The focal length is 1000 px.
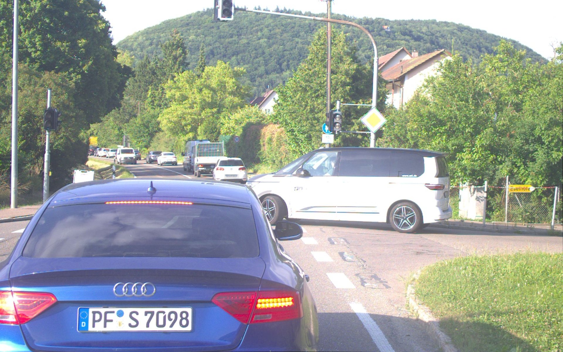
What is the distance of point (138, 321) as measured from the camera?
457 cm

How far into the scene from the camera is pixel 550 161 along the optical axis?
26.6 meters

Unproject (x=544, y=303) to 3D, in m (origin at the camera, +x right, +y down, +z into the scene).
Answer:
(2.75, 1.35, 10.45)

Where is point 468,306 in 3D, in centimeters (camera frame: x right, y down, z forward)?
(181, 128, 962)

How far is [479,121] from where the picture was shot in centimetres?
2733

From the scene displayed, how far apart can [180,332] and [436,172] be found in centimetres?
1806

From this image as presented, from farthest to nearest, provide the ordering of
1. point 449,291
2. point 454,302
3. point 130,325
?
1. point 449,291
2. point 454,302
3. point 130,325

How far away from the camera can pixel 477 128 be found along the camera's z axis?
90.9 feet

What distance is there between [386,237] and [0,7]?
174ft

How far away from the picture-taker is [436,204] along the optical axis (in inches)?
873

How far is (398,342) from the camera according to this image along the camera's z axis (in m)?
8.52

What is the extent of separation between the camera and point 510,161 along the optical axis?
91.1 ft

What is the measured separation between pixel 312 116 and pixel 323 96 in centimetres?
128

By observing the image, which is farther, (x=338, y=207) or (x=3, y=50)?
(x=3, y=50)

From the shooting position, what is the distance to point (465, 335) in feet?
27.3

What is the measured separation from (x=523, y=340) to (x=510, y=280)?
3764mm

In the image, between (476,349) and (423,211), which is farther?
(423,211)

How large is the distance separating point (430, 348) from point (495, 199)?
17569mm

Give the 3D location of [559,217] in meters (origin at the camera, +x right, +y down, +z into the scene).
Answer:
(7.66, 1.22, 27.46)

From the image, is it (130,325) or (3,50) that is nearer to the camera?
(130,325)

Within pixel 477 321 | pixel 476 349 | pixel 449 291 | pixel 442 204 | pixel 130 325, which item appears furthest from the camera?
pixel 442 204

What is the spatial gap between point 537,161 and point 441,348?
20.1 m

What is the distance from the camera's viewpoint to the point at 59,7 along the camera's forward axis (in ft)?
223
